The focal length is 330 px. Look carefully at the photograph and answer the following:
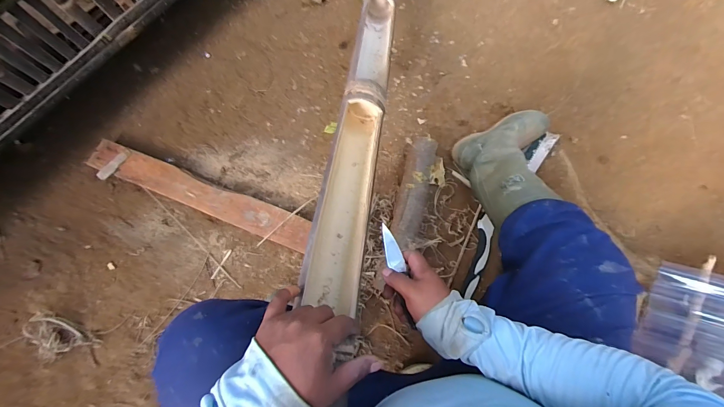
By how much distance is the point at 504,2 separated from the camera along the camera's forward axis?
1.104 m

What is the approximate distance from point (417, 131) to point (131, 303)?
2.917 ft

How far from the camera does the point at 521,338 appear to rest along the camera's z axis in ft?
1.230

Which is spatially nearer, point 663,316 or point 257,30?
point 663,316

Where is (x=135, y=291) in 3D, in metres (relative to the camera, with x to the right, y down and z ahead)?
(-0.581, 0.226, 0.840)

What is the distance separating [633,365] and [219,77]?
1.130m

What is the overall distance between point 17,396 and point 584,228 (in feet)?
4.224

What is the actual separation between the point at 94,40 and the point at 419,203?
869 mm

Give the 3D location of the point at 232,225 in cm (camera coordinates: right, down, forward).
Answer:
(-34.3, 5.8, 87.1)

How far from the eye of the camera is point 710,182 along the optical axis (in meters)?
0.997

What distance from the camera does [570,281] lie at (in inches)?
19.73

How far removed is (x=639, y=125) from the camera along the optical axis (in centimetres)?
101.5

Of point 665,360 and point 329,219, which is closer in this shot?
point 329,219

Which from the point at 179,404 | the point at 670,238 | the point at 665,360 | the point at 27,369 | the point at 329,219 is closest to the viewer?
the point at 179,404

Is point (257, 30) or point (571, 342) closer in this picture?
point (571, 342)

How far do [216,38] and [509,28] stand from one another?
3.140 feet

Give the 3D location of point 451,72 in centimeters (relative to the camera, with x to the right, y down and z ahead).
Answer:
(27.7, -40.4, 101.1)

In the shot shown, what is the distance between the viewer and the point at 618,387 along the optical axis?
320 mm

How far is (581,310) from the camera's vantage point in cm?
47.6

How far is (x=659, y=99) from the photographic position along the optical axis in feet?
3.393

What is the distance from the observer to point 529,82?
1.036 m

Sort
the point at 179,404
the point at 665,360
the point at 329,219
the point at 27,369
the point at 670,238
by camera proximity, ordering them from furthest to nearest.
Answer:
the point at 670,238, the point at 27,369, the point at 665,360, the point at 329,219, the point at 179,404

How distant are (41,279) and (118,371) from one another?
0.320 meters
